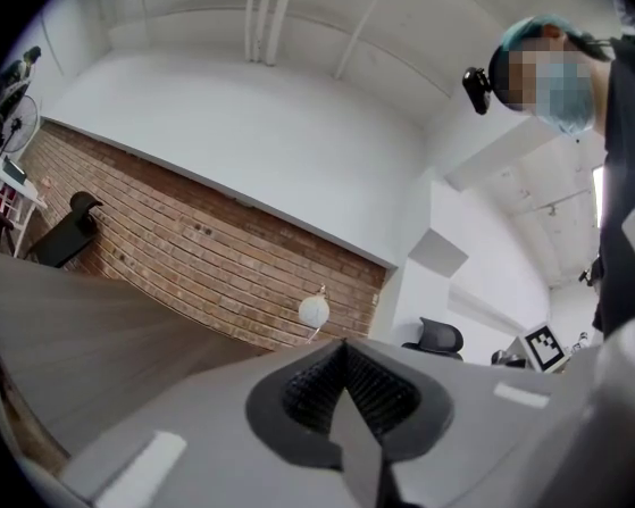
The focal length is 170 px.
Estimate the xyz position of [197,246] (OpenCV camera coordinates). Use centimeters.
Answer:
(-63.2, -4.4, 81.7)

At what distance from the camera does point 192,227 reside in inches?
32.60

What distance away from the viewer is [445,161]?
965 mm

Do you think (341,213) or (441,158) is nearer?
(341,213)

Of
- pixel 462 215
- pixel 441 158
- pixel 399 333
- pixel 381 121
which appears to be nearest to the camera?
pixel 399 333

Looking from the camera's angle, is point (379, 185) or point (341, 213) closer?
point (341, 213)

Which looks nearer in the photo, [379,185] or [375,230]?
[375,230]

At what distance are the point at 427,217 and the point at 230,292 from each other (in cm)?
112.2

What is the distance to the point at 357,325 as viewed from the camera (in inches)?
36.60

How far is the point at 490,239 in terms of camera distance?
1.321 m

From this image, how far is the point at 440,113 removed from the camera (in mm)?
1184

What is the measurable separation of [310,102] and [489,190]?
236.1 centimetres

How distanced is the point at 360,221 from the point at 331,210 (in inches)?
7.08

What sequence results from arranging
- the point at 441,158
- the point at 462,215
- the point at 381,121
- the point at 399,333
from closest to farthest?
the point at 399,333, the point at 462,215, the point at 441,158, the point at 381,121

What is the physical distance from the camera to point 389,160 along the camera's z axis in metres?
1.129

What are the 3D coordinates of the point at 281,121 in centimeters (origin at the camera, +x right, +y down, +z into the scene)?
(-25.5, -86.8, 96.3)

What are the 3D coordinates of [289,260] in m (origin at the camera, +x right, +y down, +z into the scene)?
(-0.154, 0.037, 0.924)

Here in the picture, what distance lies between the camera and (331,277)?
3.148 ft

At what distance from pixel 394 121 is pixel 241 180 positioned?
4.991 ft

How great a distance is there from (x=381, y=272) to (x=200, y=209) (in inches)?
44.74

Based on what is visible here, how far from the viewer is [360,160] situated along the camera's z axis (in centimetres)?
104.8

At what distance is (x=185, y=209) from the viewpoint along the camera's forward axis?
2.742 ft

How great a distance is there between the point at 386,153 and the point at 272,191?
3.041 ft
